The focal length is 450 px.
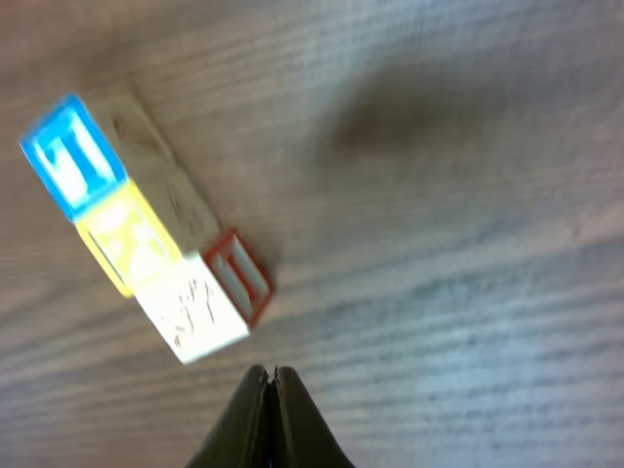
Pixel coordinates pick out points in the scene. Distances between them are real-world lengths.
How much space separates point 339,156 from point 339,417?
104 millimetres

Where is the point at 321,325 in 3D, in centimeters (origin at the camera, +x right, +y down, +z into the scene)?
(0.3, 3.4, 16.9)

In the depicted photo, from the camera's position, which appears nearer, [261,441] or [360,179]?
[261,441]

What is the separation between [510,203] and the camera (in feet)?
0.463

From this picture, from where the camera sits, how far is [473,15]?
5.00 inches

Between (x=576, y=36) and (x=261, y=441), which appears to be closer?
(x=261, y=441)

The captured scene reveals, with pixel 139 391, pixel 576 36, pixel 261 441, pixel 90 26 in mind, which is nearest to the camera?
pixel 261 441

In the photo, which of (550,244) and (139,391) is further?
(139,391)

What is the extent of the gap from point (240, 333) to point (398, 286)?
0.057 m

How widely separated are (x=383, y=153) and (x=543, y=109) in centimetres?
4.5

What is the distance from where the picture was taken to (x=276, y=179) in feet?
0.506

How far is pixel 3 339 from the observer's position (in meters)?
0.210

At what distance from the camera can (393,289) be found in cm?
15.8

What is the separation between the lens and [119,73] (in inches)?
6.04

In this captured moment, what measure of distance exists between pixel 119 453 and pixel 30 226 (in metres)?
0.122

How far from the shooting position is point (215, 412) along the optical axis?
7.65 inches

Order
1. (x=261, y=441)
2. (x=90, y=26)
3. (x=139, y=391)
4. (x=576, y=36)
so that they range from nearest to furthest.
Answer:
(x=261, y=441) < (x=576, y=36) < (x=90, y=26) < (x=139, y=391)

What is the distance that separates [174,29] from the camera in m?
0.145

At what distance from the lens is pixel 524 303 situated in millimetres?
150

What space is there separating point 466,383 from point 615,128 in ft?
0.305

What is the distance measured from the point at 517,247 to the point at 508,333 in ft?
0.100

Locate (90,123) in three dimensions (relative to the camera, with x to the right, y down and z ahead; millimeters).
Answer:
(-66, -33, 127)

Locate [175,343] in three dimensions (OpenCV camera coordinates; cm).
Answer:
(-4.6, 3.7, 14.8)
